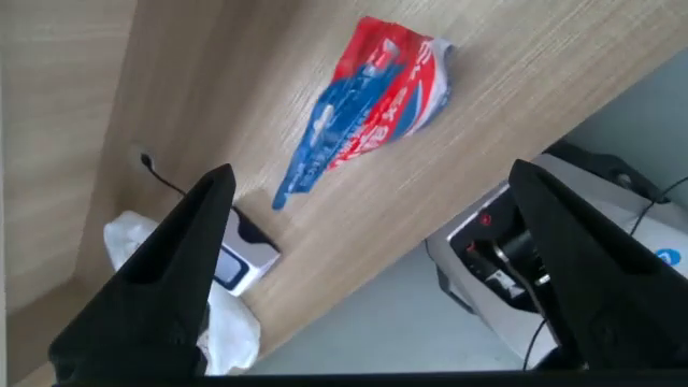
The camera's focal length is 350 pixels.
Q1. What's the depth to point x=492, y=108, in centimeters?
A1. Looks like 33.8 centimeters.

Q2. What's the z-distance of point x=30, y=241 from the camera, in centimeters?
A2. The depth is 66.0 centimeters.

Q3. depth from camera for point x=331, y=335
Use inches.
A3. It's roughly 67.5 inches from the lens.

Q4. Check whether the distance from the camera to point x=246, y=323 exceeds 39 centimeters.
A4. Yes

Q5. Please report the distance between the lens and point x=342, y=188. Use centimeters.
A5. I'd say 44.4 centimeters.

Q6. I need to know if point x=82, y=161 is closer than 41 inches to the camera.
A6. Yes

